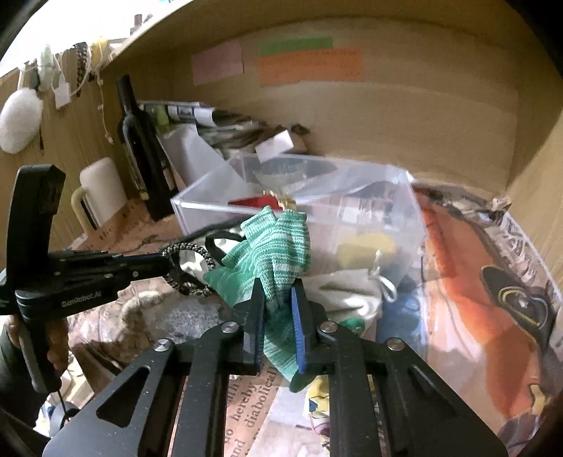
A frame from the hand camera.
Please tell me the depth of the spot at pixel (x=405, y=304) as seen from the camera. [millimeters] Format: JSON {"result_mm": 171}
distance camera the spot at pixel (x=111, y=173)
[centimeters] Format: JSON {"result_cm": 31.3}
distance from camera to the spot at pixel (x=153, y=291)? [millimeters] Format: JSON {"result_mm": 213}
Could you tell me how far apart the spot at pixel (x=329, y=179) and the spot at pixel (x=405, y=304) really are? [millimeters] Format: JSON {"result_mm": 223}
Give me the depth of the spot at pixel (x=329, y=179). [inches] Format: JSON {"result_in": 13.0}
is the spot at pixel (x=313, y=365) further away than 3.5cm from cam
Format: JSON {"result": true}
